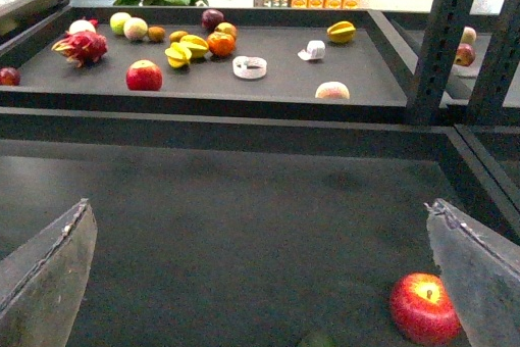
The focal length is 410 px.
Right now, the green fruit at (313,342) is 43 centimeters from the gripper tips.
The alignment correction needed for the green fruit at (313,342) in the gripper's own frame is 10 centimeters to the right and 38 centimeters down.
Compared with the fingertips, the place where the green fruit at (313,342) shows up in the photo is lower.
